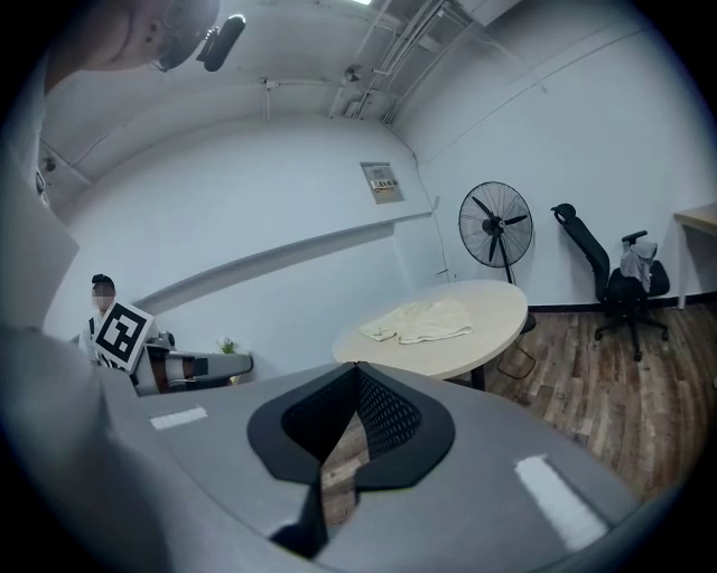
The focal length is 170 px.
Which of these is closer to the viewer: the spot at pixel (x=461, y=349) or the spot at pixel (x=250, y=346)? -> the spot at pixel (x=461, y=349)
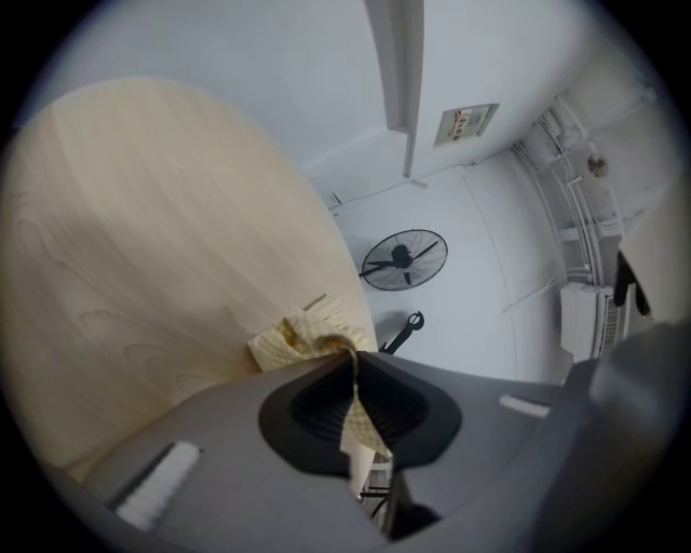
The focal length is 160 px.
Which of these is closer to the viewer: the spot at pixel (x=398, y=345) or the spot at pixel (x=323, y=136)? -> the spot at pixel (x=323, y=136)
